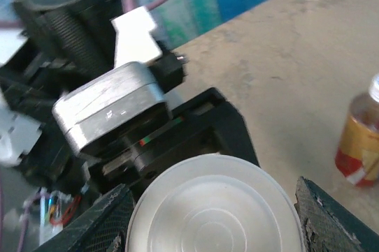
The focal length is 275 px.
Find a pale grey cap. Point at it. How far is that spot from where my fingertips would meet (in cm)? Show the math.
Where the fingertips would meet: pixel (214, 196), depth ~ 9.6 cm
Pale grey cap: pixel (214, 216), depth ~ 8.6 cm
Forward = object depth - fingertip depth = 8.6 - 9.6 = -1.0 cm
Right of the fingertips ~ 0.0 cm
Down from the fingertips ~ 0.3 cm
Total distance = sqrt(forward**2 + right**2 + down**2) = sqrt((-1.0)**2 + 0.0**2 + 0.3**2) = 1.0 cm
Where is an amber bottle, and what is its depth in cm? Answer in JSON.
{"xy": [373, 130], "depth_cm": 29.1}
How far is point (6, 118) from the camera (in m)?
0.374
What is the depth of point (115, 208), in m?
0.076
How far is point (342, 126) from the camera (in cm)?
45.5
